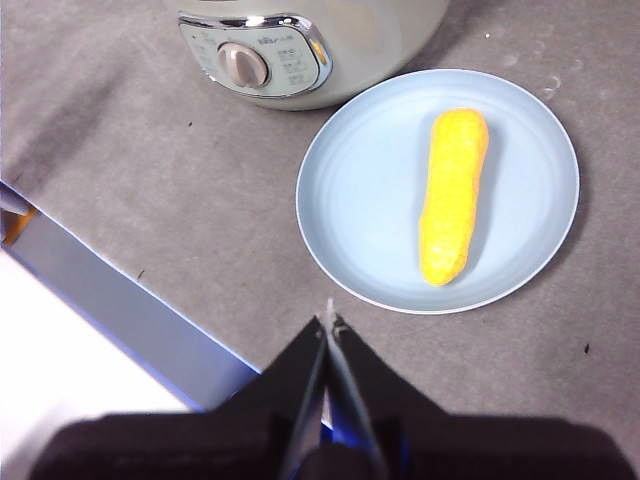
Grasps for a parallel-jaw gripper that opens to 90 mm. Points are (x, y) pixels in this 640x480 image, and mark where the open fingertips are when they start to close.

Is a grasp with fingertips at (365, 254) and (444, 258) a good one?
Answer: No

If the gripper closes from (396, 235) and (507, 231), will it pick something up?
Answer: Yes

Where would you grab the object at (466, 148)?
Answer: [[413, 199], [494, 204]]

